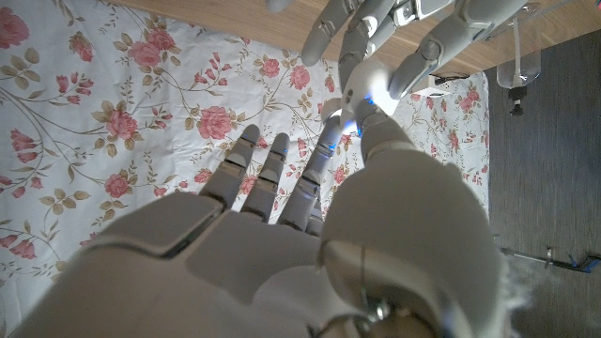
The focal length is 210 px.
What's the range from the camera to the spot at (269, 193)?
13.2 cm.
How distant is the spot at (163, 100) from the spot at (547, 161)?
211.1 cm.
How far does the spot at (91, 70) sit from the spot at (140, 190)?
24.8 cm.
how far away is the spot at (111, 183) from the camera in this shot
47.0 cm.
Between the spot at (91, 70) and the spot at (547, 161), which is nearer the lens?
The spot at (91, 70).
